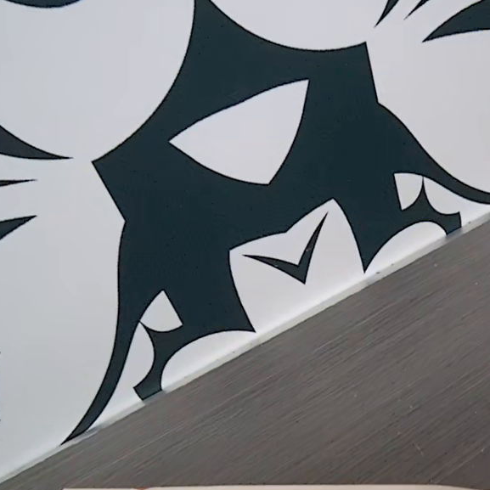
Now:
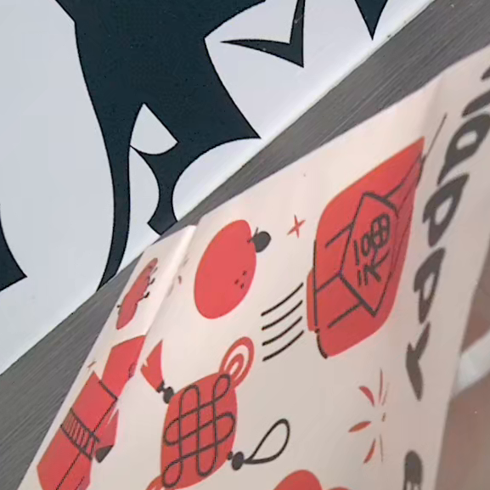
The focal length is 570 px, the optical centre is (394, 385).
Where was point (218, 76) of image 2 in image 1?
[233, 279]
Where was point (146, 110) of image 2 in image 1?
[163, 296]
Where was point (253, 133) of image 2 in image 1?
[250, 327]
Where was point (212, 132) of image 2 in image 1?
[215, 321]
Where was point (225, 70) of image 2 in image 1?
[240, 276]
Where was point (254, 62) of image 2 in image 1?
[265, 273]
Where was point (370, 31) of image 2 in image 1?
[364, 267]
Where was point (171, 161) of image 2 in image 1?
[172, 339]
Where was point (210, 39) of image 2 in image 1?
[233, 252]
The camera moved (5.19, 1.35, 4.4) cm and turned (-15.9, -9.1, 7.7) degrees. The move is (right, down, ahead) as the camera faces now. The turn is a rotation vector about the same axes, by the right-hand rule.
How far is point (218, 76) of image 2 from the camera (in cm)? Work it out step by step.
In image 1: (233, 279)
Lens distortion: small, but non-square pixels can throw off triangulation
Depth ≈ 44.3 cm
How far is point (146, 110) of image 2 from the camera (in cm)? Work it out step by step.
In image 1: (163, 296)
Lens distortion: small, but non-square pixels can throw off triangulation
Depth ≈ 43.4 cm
